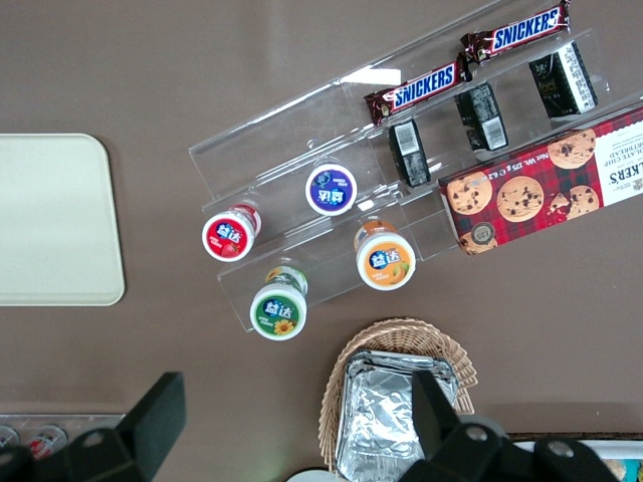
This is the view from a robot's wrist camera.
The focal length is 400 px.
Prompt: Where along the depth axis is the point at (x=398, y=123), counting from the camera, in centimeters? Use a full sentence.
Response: From the lens, the point at (x=398, y=123) is about 45.7 cm away.

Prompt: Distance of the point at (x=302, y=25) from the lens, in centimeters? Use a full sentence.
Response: The z-distance from the camera to the point at (x=302, y=25) is 53.1 cm.

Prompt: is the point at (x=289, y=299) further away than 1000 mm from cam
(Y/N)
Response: N

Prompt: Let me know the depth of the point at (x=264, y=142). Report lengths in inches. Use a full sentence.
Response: Looking through the camera, the point at (x=264, y=142) is about 21.8 in away.

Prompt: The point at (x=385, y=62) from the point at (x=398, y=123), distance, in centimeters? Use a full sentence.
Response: A string stretched from the point at (x=385, y=62) to the point at (x=398, y=123) would measure 12.9 cm.

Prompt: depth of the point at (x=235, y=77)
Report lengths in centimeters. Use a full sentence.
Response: The point at (x=235, y=77) is at a depth of 54.5 cm.

